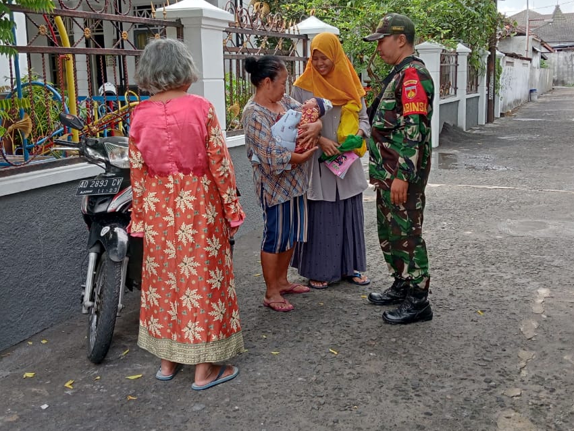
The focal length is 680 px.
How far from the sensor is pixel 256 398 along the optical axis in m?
3.12

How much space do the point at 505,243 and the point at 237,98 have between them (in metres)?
2.71

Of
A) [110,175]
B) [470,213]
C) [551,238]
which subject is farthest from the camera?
[470,213]

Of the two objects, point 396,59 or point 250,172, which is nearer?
point 396,59

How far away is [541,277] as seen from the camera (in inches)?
188

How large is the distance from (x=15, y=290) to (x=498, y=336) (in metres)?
2.67

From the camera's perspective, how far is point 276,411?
3.00m

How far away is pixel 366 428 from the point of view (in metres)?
2.84

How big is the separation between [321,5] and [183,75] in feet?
30.4

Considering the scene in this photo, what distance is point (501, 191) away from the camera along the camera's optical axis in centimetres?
805

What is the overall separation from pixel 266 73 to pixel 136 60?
1.75 meters

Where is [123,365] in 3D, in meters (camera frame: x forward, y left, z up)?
(3.49, 0.83, -0.76)

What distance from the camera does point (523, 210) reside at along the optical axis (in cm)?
701

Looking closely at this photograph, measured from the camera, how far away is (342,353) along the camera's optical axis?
357cm

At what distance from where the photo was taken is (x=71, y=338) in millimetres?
3857

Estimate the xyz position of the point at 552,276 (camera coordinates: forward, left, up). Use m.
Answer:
(4.79, -1.88, -0.43)

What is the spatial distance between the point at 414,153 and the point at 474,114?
14253 mm

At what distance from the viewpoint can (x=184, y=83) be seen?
9.99ft

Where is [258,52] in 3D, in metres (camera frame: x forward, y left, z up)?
(6.27, 0.26, 1.53)

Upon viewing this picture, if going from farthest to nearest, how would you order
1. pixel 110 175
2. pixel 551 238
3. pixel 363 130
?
pixel 551 238 → pixel 363 130 → pixel 110 175

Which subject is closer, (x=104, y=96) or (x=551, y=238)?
(x=104, y=96)

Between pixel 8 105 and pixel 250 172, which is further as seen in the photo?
pixel 250 172

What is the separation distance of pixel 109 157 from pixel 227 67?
8.70 feet
